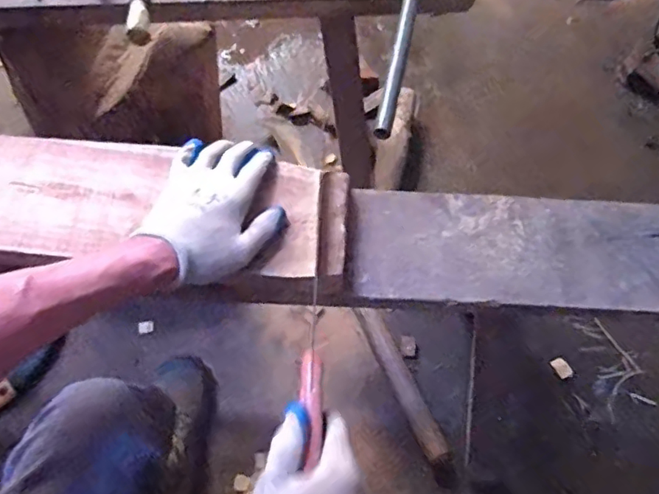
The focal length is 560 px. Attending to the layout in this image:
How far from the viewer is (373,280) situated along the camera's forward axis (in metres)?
0.57

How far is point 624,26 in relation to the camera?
145.9cm

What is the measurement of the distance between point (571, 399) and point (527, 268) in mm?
515

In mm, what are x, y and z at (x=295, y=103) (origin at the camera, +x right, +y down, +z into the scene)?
(-79, -331, 1294)

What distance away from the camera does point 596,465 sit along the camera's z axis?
0.91m

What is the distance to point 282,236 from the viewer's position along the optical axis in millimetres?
551

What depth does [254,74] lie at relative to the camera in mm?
1356

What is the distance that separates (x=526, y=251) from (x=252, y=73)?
966 mm

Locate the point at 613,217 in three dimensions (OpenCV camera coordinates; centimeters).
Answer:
(30.8, -3.2, 60.9)

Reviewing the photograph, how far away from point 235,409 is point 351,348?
228mm

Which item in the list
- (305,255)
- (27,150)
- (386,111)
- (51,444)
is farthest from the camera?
(386,111)

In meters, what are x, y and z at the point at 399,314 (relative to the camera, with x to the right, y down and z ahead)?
(0.130, 0.126, 1.046)

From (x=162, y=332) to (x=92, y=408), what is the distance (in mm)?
571

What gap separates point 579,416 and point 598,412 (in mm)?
35

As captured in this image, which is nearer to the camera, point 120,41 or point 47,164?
point 47,164

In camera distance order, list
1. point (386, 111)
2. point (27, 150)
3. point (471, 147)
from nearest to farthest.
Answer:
point (27, 150) → point (386, 111) → point (471, 147)

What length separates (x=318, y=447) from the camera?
41.3 centimetres

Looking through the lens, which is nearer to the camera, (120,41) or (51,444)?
(51,444)

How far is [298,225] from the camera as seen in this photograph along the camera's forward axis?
0.56 meters

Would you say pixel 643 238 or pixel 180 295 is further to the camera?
pixel 180 295

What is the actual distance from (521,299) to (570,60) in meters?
1.18

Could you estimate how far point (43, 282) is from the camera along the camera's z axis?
40.2 cm

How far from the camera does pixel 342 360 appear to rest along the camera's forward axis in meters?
1.01
